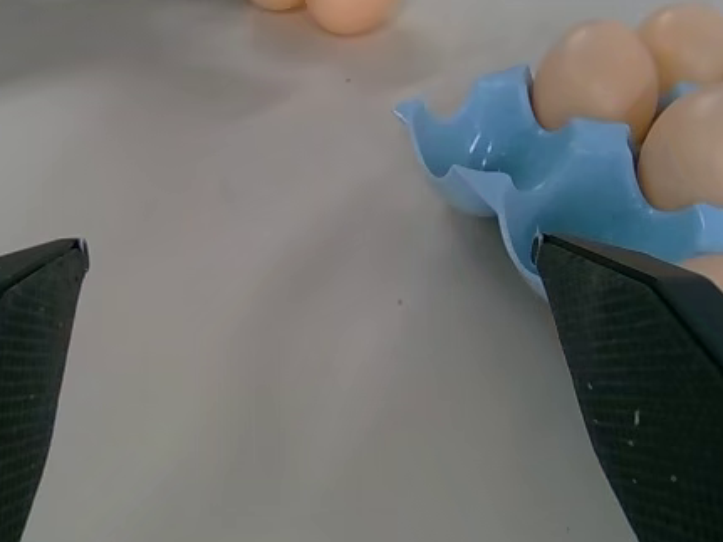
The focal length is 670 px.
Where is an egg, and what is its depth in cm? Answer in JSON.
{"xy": [598, 74], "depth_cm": 22.1}
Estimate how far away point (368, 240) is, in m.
0.219
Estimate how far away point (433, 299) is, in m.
0.201
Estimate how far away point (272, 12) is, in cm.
33.1
